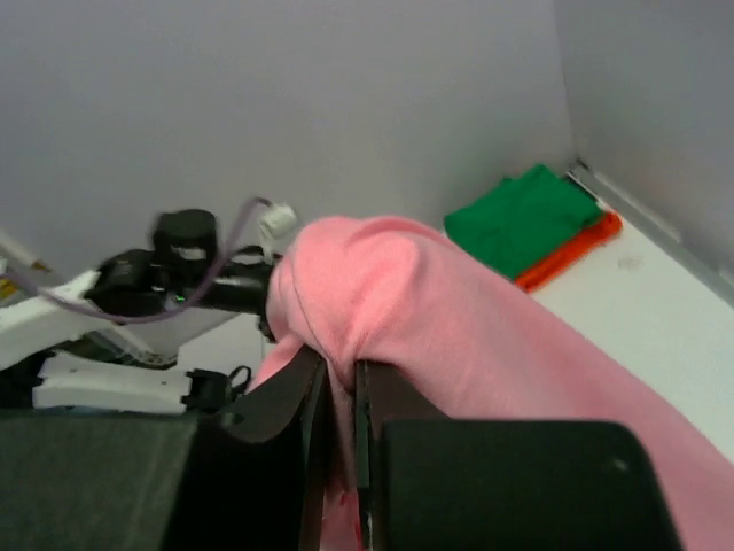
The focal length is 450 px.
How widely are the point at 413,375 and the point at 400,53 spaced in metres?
0.74

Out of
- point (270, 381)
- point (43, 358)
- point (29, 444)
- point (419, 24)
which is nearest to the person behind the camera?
point (29, 444)

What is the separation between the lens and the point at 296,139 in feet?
2.58

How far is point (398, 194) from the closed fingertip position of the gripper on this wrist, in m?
0.78

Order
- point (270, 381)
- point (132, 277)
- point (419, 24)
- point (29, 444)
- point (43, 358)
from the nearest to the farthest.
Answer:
point (29, 444), point (270, 381), point (132, 277), point (43, 358), point (419, 24)

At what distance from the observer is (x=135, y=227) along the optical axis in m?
0.83

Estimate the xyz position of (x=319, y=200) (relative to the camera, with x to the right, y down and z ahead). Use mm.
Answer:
(-93, -159, 871)

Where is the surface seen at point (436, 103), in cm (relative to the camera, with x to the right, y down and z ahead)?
(12.2, -31.7, 79.5)

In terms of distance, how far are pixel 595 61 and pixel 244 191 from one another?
622 mm

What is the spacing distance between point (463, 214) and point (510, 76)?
10.01 inches

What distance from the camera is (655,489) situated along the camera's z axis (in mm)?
31

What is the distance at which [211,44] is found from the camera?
26.16 inches

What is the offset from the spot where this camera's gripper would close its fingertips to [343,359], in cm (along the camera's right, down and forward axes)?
(0.1, 0.0, -5.1)

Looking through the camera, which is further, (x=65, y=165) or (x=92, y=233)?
(x=92, y=233)

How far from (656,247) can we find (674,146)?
0.510 feet

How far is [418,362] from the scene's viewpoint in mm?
100

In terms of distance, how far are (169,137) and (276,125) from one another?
0.18m

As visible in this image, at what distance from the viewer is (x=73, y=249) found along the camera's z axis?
0.83 meters

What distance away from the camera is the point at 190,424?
38 millimetres

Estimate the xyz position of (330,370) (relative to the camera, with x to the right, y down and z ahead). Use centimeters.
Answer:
(-0.8, 2.0, 10.1)

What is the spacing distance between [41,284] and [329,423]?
945 millimetres

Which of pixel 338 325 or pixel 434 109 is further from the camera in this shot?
pixel 434 109

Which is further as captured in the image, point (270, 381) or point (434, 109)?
point (434, 109)

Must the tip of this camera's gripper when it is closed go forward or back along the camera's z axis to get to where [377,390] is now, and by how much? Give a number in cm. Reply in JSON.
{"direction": "back", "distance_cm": 6.2}

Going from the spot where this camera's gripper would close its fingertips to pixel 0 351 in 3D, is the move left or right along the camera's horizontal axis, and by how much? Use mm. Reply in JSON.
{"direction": "left", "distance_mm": 438}

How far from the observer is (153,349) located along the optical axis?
1009 mm

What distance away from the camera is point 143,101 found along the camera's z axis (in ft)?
2.28
